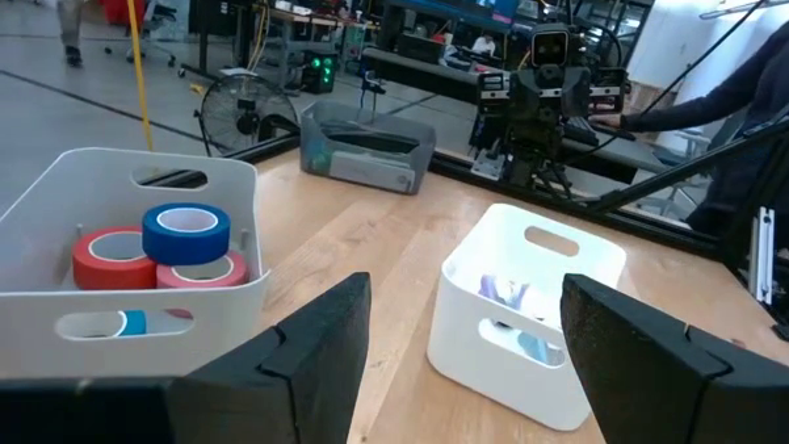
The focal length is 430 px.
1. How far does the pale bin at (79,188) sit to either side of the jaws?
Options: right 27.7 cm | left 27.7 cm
left 27.7 cm
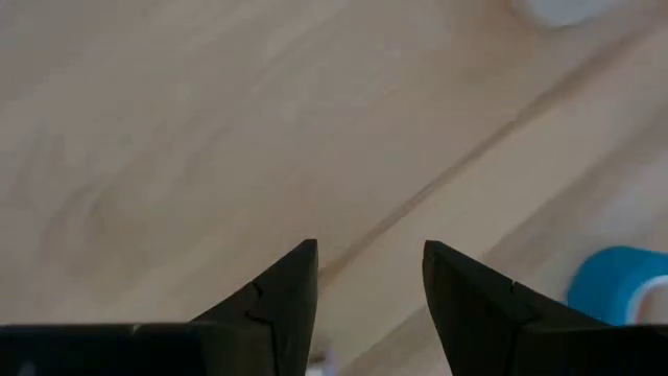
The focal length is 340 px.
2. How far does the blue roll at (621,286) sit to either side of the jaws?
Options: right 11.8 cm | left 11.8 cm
right 11.8 cm
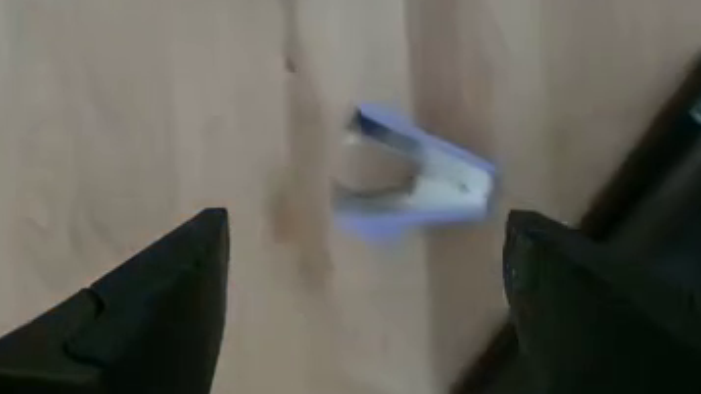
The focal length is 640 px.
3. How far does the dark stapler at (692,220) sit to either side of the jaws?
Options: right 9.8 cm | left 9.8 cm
right 9.8 cm
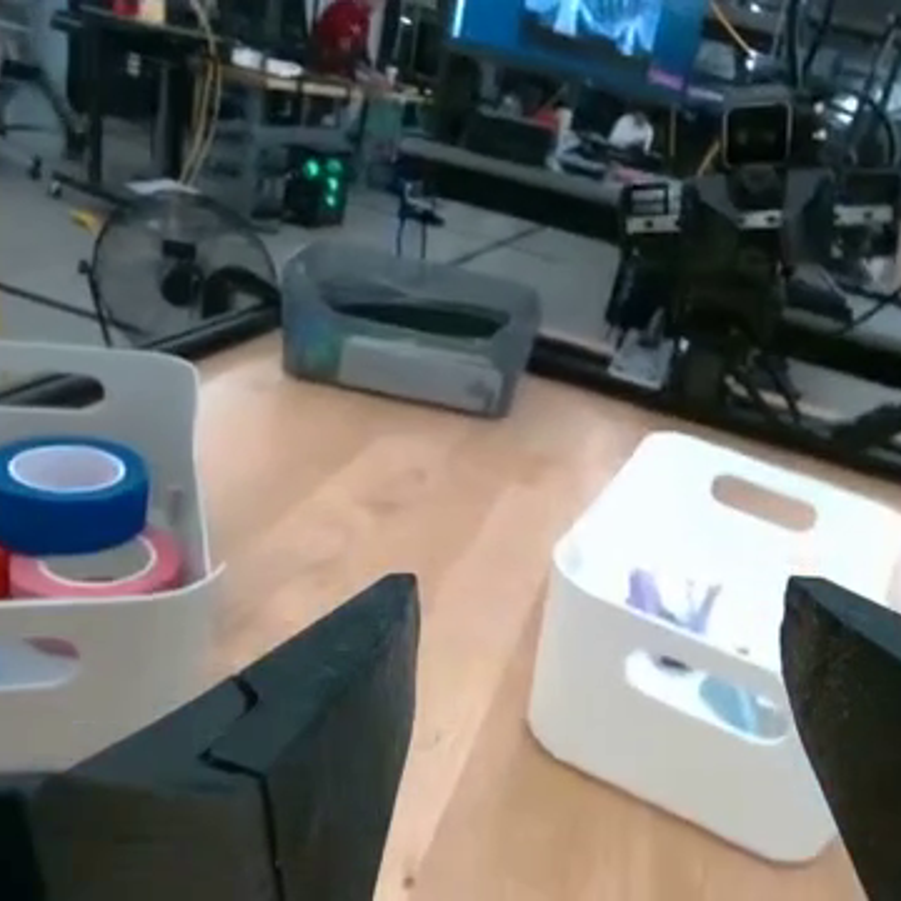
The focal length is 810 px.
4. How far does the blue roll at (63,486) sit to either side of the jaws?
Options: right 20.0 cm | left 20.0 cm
left 20.0 cm
